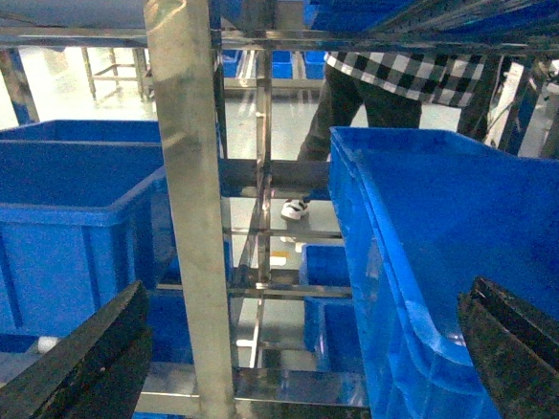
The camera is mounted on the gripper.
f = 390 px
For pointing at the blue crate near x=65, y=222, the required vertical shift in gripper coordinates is down.
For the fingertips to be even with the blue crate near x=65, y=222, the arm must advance 254 mm.
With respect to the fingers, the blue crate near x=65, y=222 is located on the left.
